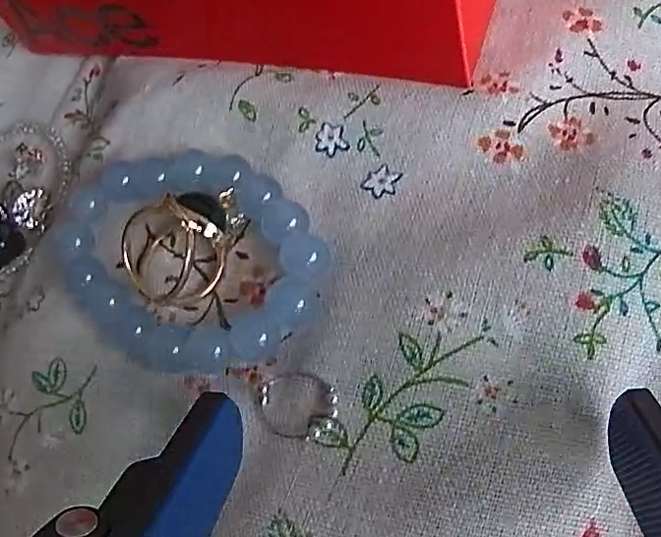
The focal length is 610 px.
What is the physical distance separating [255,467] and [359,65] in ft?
0.337

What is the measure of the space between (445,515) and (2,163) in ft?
0.618

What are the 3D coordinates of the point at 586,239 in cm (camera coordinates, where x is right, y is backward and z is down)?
(5.8, -12.9, -0.6)

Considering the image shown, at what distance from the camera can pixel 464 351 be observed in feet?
0.417

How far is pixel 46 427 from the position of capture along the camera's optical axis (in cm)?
14.1

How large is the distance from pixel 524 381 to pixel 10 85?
0.214m

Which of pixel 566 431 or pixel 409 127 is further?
pixel 409 127

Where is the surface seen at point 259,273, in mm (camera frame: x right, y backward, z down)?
(-17, -146, 1)

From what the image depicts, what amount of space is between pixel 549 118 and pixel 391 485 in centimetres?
9.6

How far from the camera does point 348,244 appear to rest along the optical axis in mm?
145

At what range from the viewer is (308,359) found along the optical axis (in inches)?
5.32

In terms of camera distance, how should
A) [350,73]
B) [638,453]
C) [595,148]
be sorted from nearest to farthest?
[638,453] < [595,148] < [350,73]

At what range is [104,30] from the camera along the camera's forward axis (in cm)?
17.9

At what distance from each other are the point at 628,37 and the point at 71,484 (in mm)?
187

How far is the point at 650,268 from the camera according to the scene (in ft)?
0.403

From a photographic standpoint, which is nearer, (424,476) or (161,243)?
(424,476)

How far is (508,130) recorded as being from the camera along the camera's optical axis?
0.472ft

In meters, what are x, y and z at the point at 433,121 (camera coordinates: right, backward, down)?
(0.025, -0.148, -0.037)

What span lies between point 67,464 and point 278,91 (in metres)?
0.112

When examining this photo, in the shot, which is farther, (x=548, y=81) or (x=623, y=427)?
(x=548, y=81)

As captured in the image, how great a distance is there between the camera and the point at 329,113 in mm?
155

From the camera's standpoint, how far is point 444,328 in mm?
130

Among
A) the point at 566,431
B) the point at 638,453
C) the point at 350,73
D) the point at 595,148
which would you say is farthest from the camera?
the point at 350,73
